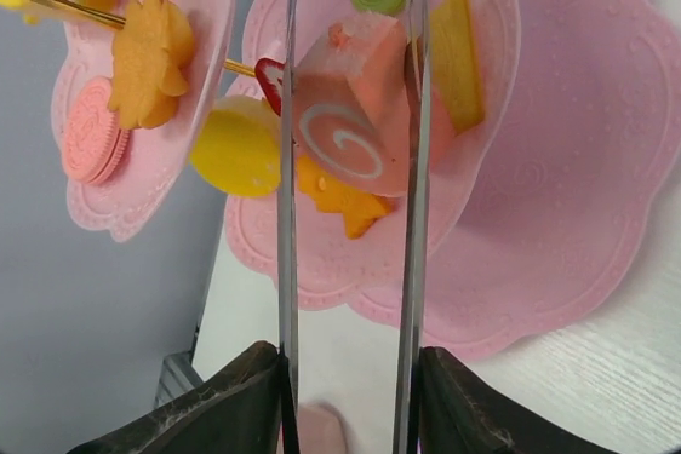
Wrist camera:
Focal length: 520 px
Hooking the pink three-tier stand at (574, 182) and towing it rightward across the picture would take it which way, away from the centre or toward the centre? away from the centre
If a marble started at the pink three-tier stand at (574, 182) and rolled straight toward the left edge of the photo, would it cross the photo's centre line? yes
